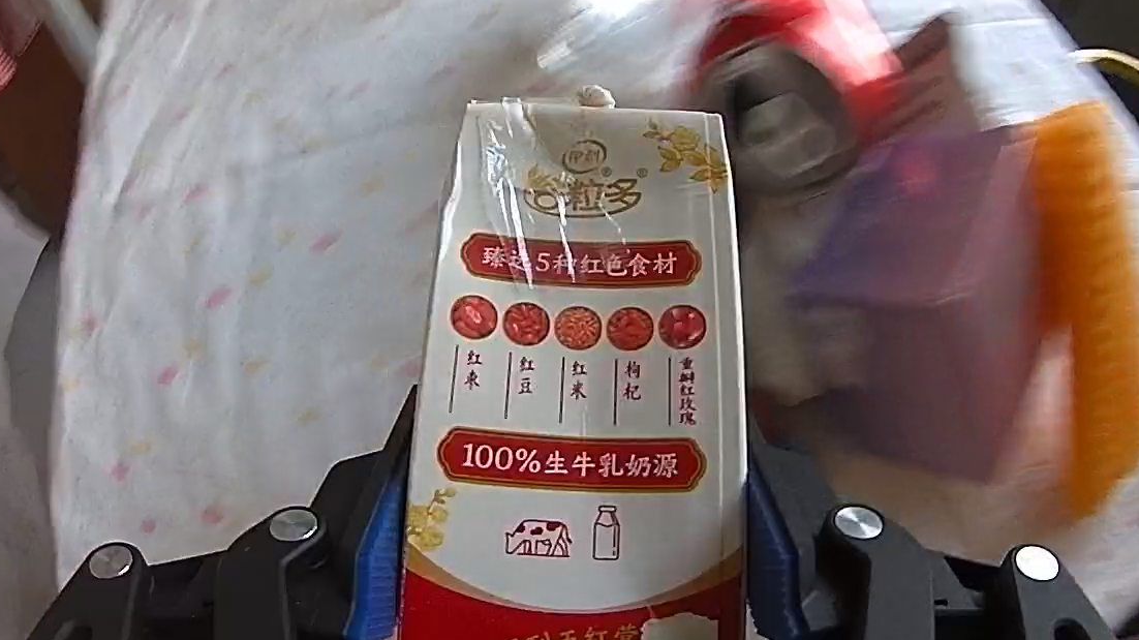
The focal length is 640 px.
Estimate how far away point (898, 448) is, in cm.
17.4
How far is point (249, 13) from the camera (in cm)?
31.9
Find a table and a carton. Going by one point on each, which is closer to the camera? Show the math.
Table: at (241, 207), depth ≈ 24.7 cm
Carton: at (575, 434), depth ≈ 9.3 cm
Depths: 9.3 < 24.7
Answer: carton
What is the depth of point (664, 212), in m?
0.110
